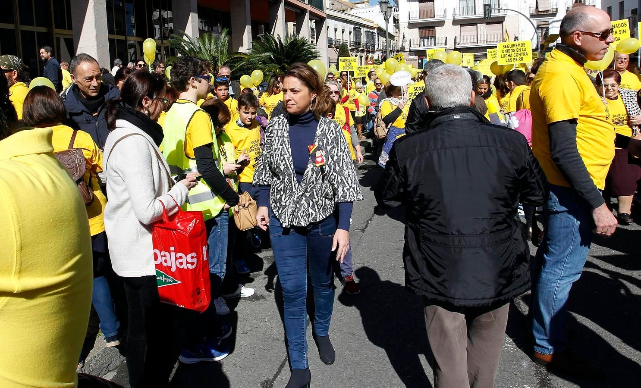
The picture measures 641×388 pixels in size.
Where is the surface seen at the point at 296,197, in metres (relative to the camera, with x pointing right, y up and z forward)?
(-0.14, -0.02, 3.13)

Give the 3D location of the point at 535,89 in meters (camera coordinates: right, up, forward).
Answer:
(1.27, 0.62, 3.12)

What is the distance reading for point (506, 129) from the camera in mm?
2389

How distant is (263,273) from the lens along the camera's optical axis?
5.25 m

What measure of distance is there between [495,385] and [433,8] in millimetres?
63602

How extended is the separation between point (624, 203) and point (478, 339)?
15.4ft

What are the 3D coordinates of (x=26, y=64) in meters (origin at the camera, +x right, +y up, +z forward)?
(-8.62, 3.81, 15.48)

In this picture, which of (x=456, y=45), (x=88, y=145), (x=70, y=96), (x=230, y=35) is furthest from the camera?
(x=456, y=45)

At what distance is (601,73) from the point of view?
6207 millimetres

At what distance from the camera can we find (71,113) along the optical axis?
4.93 m

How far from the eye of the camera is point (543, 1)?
58500 mm

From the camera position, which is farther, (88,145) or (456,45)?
(456,45)

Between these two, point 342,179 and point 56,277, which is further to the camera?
point 342,179

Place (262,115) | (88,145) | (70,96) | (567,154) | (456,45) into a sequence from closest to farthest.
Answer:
(567,154) → (88,145) → (70,96) → (262,115) → (456,45)

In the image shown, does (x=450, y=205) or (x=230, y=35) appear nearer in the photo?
(x=450, y=205)

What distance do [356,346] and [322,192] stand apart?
1.21 meters

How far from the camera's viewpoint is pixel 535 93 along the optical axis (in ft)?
10.3

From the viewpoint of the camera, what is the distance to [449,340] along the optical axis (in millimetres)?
2461

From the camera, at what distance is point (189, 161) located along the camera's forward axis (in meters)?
3.49

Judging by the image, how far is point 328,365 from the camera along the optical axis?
11.3 feet

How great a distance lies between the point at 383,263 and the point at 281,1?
2738 cm

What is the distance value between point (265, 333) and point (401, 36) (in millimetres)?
64653

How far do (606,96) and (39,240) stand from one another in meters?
6.35
